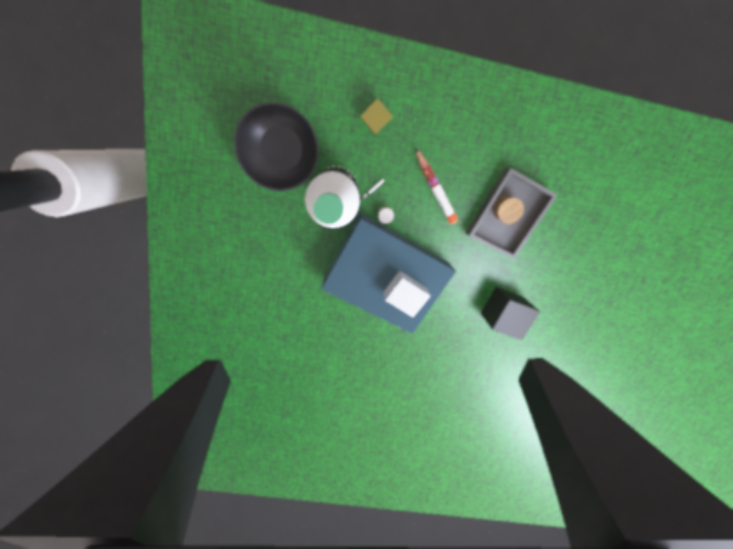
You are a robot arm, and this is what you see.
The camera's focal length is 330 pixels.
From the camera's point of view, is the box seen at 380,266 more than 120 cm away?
no
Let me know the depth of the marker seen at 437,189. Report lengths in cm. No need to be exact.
about 49 cm
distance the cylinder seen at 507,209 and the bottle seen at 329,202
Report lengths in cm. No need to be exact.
about 30 cm
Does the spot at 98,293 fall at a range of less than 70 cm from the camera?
no
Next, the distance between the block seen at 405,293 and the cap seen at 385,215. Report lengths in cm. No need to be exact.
about 12 cm
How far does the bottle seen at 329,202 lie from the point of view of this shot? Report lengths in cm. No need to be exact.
about 32 cm
